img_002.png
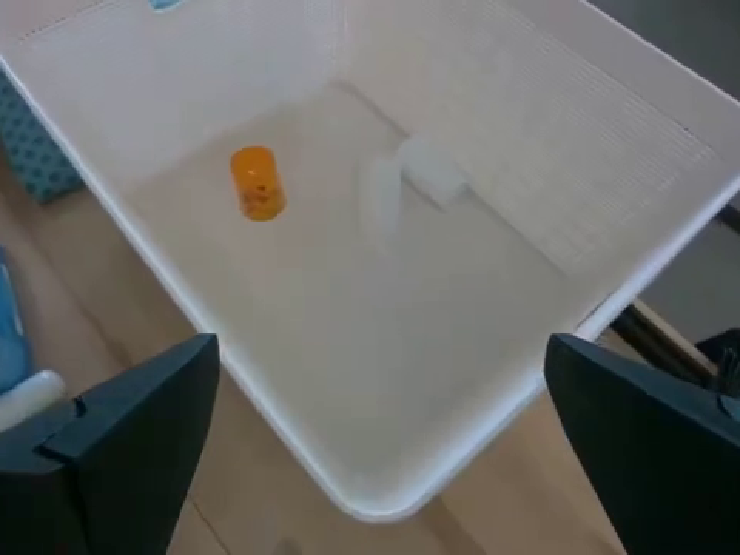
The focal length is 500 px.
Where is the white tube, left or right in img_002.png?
Left.

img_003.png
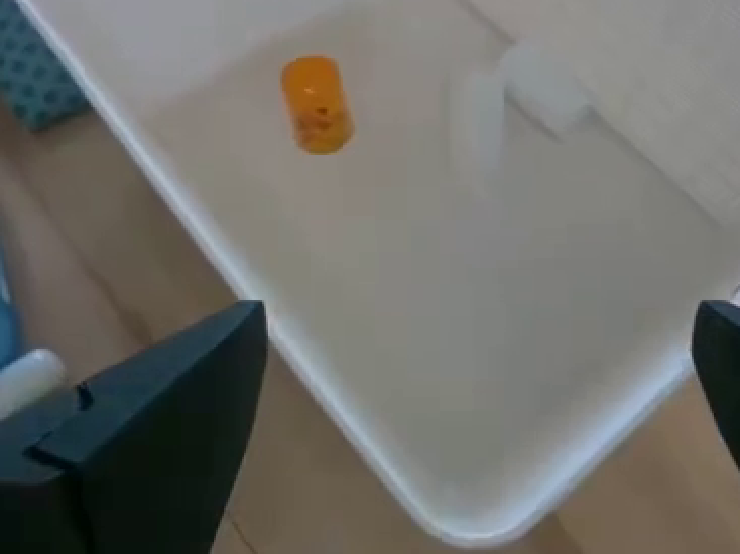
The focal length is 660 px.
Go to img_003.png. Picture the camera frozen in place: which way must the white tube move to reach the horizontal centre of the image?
Right.

